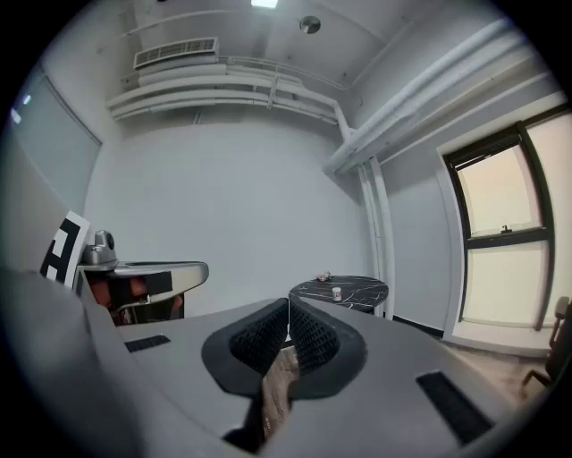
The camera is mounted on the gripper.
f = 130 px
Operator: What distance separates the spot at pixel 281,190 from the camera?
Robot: 5.0 ft.
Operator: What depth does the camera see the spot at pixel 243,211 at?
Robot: 4.5 ft.
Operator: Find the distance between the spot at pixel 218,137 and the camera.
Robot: 4.5 ft.
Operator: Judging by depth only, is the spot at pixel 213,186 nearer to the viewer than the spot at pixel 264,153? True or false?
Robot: True.
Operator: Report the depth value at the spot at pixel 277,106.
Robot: 4.5 ft.
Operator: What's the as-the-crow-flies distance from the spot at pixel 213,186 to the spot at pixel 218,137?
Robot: 2.2 ft.
